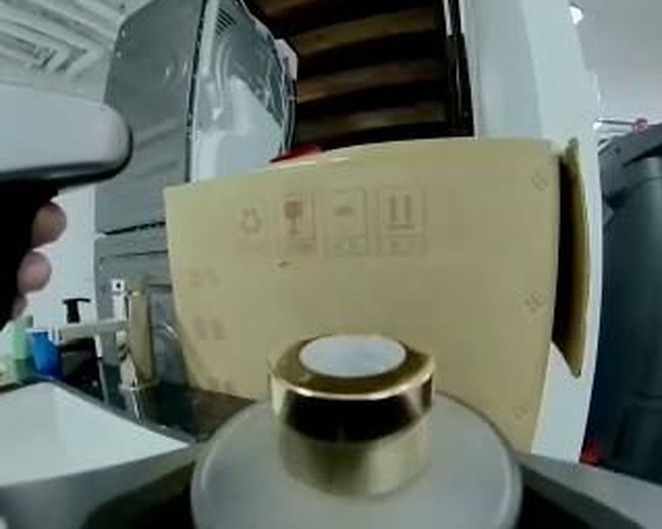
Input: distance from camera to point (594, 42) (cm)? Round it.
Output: 352cm.
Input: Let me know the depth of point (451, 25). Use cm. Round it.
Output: 137cm.
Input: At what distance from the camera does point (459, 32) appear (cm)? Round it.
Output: 153cm.
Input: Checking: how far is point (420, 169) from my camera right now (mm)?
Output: 301mm.
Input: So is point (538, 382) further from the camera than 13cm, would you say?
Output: Yes.
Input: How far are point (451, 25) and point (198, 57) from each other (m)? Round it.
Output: 1.30m.
